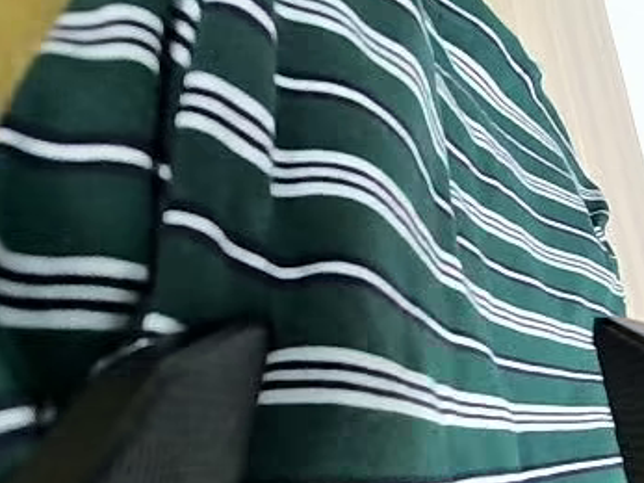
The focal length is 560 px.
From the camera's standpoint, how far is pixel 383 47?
0.15m

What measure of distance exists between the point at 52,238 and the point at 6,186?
0.41 inches

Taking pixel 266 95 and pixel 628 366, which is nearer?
pixel 628 366

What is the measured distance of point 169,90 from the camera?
112 millimetres

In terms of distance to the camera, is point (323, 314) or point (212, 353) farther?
point (323, 314)

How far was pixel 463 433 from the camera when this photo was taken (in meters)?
0.15

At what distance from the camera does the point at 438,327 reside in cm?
14.5

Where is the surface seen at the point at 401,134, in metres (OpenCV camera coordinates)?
(0.021, -0.027, 0.145)

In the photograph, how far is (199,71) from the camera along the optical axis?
11.3 cm

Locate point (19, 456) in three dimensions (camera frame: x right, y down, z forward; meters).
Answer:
(-0.043, 0.031, 0.083)

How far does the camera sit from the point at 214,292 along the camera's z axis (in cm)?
10.2

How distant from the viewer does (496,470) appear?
0.16 m

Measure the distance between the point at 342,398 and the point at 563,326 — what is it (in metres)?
0.16

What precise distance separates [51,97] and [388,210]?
0.07 meters

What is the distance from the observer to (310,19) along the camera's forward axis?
0.463ft

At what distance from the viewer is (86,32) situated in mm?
110

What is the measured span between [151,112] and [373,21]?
0.07m

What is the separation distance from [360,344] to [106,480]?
64 millimetres

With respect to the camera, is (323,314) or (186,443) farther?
(323,314)

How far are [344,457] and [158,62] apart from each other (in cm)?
8.4

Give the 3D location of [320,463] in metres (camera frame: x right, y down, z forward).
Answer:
(0.000, 0.043, 0.107)
